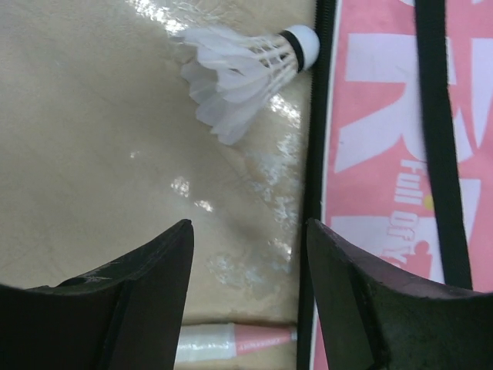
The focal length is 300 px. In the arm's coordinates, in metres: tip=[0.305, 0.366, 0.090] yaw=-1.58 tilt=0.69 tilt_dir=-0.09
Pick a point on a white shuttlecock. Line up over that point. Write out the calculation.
White shuttlecock: at (236, 71)
Where the gripper would land: (244, 196)
Error right in the picture: about -0.006 m
Error up in the picture: about 0.075 m
Picture right, in the arm's axes = (cos(yaw), sin(yaw)) = (cos(-1.58), sin(-1.58)) = (-0.009, -1.000)
Picture up, in the arm's axes = (-sin(yaw), cos(yaw)) = (1.000, -0.009)
Move = error right * picture right + error up * picture up = -0.006 * (-0.009, -1.000) + 0.075 * (1.000, -0.009) = (0.075, 0.005) m
Goal = tip + move = (0.305, 0.366) + (0.075, 0.005) = (0.380, 0.371) m
Length of the move = sqrt(0.075^2 + 0.005^2) = 0.075 m
Already lined up (within 0.02 m)? 0.075 >= 0.02, so no
